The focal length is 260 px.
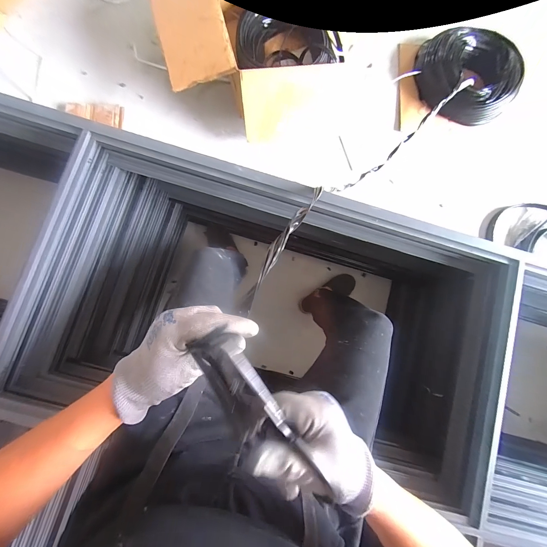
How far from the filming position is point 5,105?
2.112 feet

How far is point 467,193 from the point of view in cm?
124.7

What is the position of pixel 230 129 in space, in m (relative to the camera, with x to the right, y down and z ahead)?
(-0.193, -0.641, 1.138)

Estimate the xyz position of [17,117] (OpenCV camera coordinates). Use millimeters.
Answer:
(-661, -405, 662)

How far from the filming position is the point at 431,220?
1178 millimetres

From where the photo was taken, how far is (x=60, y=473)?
0.248m

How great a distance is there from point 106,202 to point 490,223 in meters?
1.533

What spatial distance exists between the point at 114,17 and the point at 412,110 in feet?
4.807

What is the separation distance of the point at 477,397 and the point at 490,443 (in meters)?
0.086

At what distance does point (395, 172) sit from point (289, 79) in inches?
23.93

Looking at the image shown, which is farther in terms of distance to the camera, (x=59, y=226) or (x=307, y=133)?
(x=307, y=133)

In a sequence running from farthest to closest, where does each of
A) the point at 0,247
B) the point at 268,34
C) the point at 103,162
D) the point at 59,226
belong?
the point at 268,34
the point at 0,247
the point at 103,162
the point at 59,226

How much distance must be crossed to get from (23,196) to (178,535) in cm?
145.4

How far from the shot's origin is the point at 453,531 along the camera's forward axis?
0.900 feet

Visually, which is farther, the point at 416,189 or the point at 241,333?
the point at 416,189

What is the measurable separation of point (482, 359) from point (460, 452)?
0.719 feet

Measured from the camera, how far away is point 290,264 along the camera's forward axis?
1.049m

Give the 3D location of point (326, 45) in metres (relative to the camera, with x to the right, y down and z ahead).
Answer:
(0.231, -1.002, 1.123)

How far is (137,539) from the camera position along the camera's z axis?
7.69 inches

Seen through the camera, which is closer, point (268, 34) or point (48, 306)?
point (48, 306)

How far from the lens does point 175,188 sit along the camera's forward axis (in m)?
0.815

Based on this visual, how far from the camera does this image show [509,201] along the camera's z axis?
1.282 metres

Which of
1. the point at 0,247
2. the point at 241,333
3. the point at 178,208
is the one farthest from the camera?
the point at 0,247
